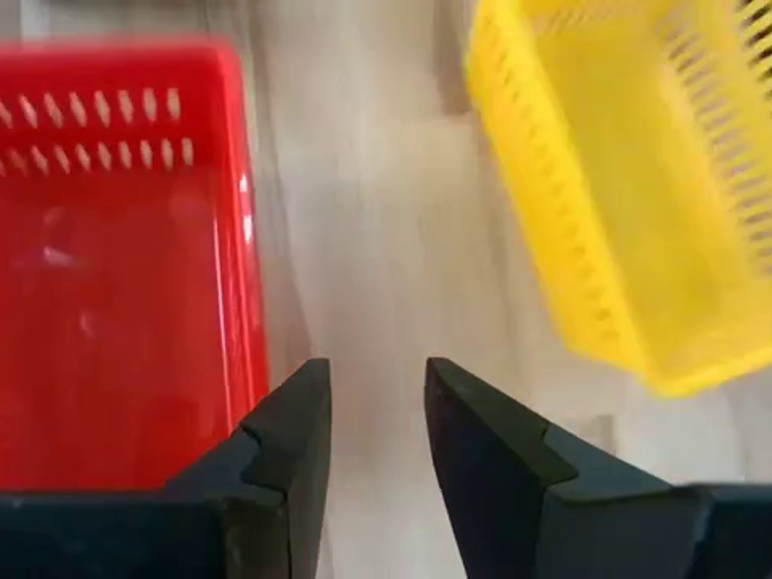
1. Would the yellow basket near 687,179 be left of centre in a horizontally flipped copy of this image?
yes
2. A puck slides from the yellow basket near 687,179 horizontally toward the left border of the image. Will it go over the image's central vertical line?
yes
